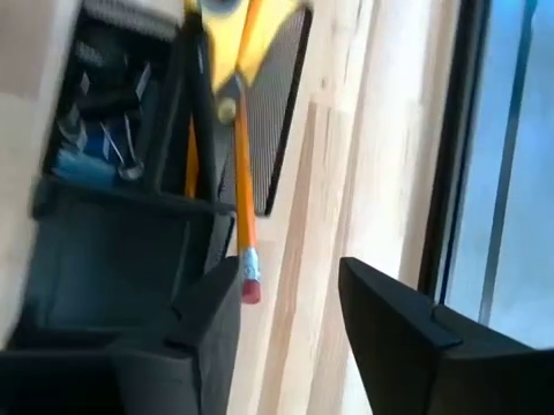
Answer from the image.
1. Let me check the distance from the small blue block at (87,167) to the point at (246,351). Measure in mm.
168 millimetres
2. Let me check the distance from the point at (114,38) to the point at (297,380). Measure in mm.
275 millimetres
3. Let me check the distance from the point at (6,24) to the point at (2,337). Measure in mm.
178 millimetres
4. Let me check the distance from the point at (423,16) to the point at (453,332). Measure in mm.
338 millimetres
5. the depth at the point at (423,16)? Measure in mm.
329 millimetres
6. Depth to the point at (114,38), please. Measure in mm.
223 millimetres
